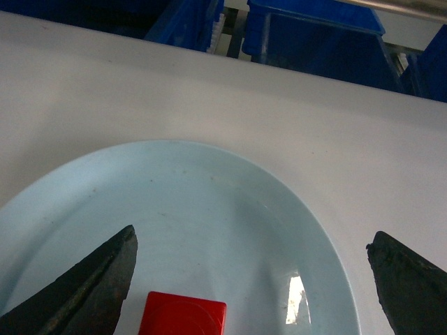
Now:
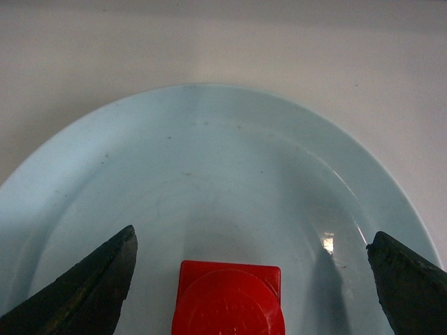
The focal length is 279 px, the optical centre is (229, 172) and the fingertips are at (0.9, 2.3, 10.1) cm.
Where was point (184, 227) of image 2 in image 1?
[155, 261]
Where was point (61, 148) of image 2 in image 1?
[56, 181]
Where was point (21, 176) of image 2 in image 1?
[17, 203]
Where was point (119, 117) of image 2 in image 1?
[111, 160]
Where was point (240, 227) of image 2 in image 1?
[202, 265]
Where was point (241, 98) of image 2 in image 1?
[217, 156]
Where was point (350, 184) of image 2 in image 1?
[296, 238]
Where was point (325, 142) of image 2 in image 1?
[280, 201]
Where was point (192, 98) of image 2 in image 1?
[175, 150]
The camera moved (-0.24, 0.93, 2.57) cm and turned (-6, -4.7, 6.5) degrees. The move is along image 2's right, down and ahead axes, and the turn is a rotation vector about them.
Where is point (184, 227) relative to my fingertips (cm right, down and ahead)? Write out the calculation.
Same point in image 1: (155, 261)
Lens distortion: small
Without the rotation = (155, 261) rotated by (6, 4.7, -6.5) degrees = (189, 235)
Shift in y = 235 - 227 = 8 px, too small to triangulate
Depth ≈ 12.0 cm
Right of the camera = (x - centre x) · depth / focal length = (184 - 229) · 12.0 / 279 = -1.9 cm
Down from the camera = (y - centre y) · depth / focal length = (227 - 172) · 12.0 / 279 = 2.4 cm
From the fingertips = (right, down, depth) - fingertips = (-1.9, 2.4, 12.0) - (0.9, 2.3, 10.1) = (-2.8, 0.1, 1.9) cm
Between the fingers? no
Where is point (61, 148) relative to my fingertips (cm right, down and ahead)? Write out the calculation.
Same point in image 1: (56, 181)
Lens distortion: small
Without the rotation = (56, 181) rotated by (6, 4.7, -6.5) degrees = (87, 169)
Shift in x = 87 - 61 = 26 px
Pixels from centre = 87 - 229 = -142 px
Depth = (focal length · move right - pixels from centre · move ahead) / shift = (279 · (-0.24) - (-142) · 2.57) / 26 = (-66.96 - (-364.94)) / 26 = 297.98 / 26 = 11.5 cm
Right of the camera = (x - centre x) · depth / focal length = (61 - 229) · 11.5 / 279 = -6.9 cm
Down from the camera = (y - centre y) · depth / focal length = (148 - 172) · 11.5 / 279 = -1.0 cm
From the fingertips = (right, down, depth) - fingertips = (-6.9, -1.0, 11.5) - (0.9, 2.3, 10.1) = (-7.8, -3.3, 1.4) cm
Between the fingers? no
